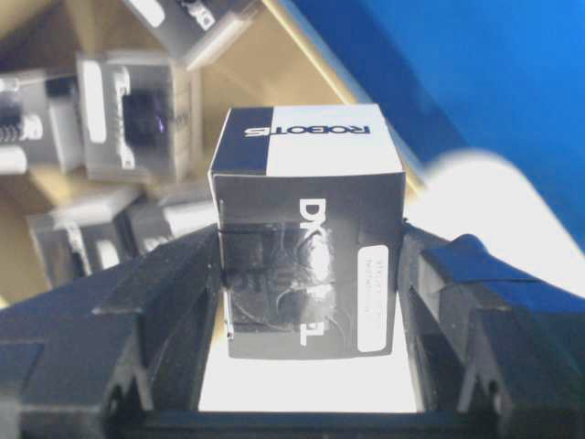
[request] What depth would a depth sensor at the camera report for the black box located at (310, 230)?
[reply] 14.5 cm
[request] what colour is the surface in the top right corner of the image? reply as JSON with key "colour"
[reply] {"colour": "blue"}
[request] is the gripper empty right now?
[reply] No, it's holding a small box between its fingers.
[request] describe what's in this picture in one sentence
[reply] A gripper holds a small black-and-white ROBOTIS Dynamixel box, with more similar boxes blurred in the background at left.
